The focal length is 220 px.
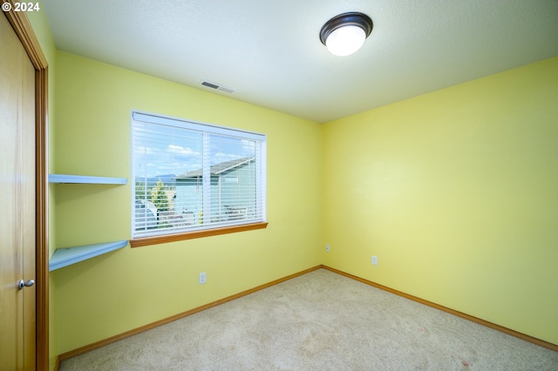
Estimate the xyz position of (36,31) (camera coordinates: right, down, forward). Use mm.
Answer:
(-1343, -851, 1200)

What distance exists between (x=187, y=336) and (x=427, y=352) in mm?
2096

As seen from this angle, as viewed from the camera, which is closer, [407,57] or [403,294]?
[407,57]

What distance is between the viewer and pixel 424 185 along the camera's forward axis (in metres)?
2.61

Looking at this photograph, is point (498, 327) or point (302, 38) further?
point (498, 327)

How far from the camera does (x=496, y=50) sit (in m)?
1.75

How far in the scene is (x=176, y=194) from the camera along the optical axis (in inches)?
92.3

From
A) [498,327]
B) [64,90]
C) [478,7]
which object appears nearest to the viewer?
[478,7]

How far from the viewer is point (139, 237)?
2.11 metres

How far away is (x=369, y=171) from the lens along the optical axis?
315 cm

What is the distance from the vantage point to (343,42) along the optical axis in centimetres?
151

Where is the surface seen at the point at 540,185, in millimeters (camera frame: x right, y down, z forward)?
(2318, 4, 1926)

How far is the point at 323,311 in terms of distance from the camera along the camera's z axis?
2420 mm

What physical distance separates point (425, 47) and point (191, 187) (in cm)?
253

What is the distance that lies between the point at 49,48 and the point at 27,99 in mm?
635

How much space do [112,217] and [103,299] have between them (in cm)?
70

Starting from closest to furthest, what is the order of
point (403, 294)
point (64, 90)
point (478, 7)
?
point (478, 7), point (64, 90), point (403, 294)

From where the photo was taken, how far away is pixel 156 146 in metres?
2.22

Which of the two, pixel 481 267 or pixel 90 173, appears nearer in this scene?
pixel 90 173

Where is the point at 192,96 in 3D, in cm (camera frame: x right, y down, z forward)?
(-96, -98, 239)

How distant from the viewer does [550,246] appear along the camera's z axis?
1881 millimetres

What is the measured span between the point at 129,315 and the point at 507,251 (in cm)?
361

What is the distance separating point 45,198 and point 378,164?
3313 mm
